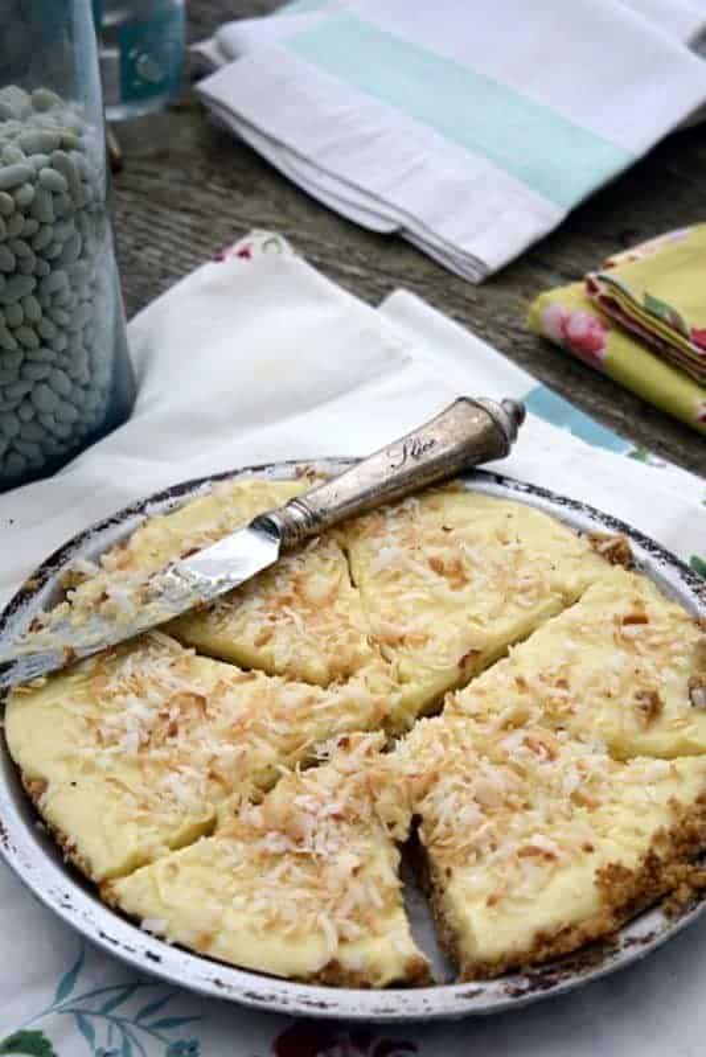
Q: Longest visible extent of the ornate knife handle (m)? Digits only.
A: 0.095
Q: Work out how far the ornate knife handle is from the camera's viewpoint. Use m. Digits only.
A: 0.736
